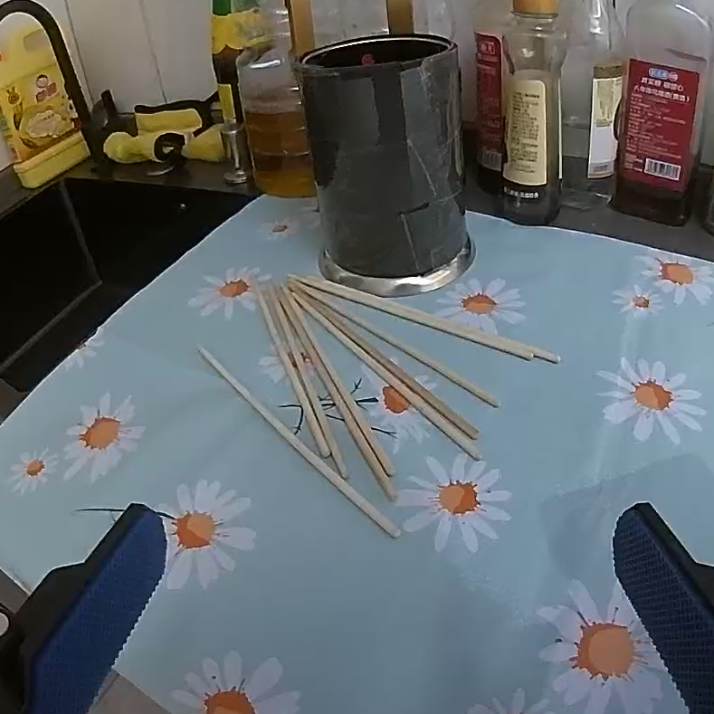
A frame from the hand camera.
**Between the dark cylindrical utensil holder at (389, 163) and the daisy-print blue tablecloth at (570, 471), which is at greater depth?**
The dark cylindrical utensil holder

**Judging by the image, how wide do you think the dark cylindrical utensil holder at (389, 163) is (millimetres)?**
99 millimeters

**What's the range from the camera to the black sink at (18, 290) (millimetres)?**
678 millimeters

